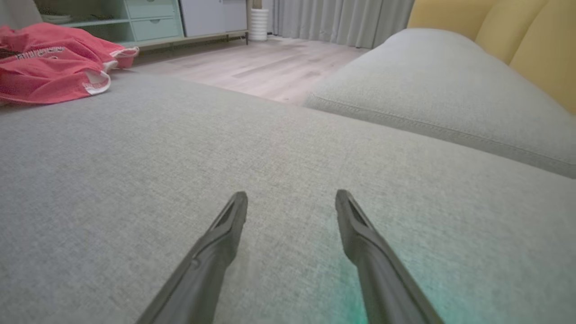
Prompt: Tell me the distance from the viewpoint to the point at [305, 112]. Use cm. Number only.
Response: 26.0

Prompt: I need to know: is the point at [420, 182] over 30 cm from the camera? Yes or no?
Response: no

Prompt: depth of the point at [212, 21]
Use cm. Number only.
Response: 221.3

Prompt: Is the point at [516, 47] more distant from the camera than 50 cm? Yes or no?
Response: yes

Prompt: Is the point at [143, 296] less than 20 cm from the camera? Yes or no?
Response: yes

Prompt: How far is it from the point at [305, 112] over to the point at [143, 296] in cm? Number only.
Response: 22.8

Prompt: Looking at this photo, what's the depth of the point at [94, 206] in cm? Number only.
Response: 12.2

